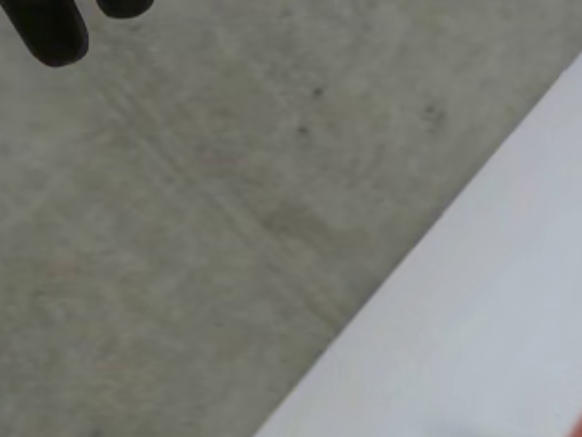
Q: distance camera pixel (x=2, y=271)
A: About 56.4 cm from the camera.
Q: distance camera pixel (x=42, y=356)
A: About 56.7 cm from the camera.
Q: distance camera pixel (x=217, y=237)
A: About 61.8 cm from the camera.
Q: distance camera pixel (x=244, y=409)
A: About 61.3 cm from the camera.
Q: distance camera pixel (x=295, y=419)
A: About 56.5 cm from the camera.
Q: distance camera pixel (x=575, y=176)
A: About 50.8 cm from the camera.
